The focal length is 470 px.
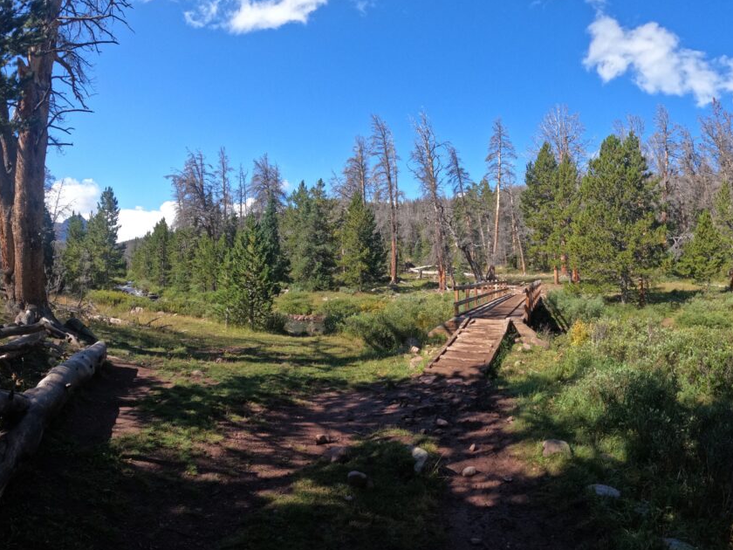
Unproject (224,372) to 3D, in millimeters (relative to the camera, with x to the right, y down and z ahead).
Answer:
(-2947, 2034, 9816)

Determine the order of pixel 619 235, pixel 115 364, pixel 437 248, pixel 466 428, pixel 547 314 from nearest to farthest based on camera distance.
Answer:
pixel 466 428
pixel 115 364
pixel 547 314
pixel 619 235
pixel 437 248

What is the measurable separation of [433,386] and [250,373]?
3938 millimetres

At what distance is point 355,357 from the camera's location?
14182mm

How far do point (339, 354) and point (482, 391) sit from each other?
725cm

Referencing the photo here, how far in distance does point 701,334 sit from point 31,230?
631 inches

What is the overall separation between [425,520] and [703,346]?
8.66 meters

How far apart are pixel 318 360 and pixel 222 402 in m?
5.77

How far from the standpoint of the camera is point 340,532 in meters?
4.12

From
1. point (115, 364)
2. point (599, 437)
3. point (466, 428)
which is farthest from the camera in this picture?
point (115, 364)

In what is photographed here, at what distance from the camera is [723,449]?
4564 millimetres

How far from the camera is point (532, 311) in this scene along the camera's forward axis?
725 inches

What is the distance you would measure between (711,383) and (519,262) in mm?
53679

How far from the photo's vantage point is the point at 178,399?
740 centimetres

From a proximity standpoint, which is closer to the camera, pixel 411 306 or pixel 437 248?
pixel 411 306

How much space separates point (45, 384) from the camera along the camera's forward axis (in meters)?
5.58

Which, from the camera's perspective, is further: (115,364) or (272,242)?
(272,242)

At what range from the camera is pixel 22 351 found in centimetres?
696

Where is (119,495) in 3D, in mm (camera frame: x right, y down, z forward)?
(-2246, 2013, 4276)

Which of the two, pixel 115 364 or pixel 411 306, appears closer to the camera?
pixel 115 364

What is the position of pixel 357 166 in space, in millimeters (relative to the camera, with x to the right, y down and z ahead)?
(-924, -11253, 49563)

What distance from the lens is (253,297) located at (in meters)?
21.0

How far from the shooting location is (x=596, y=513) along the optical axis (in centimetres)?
418
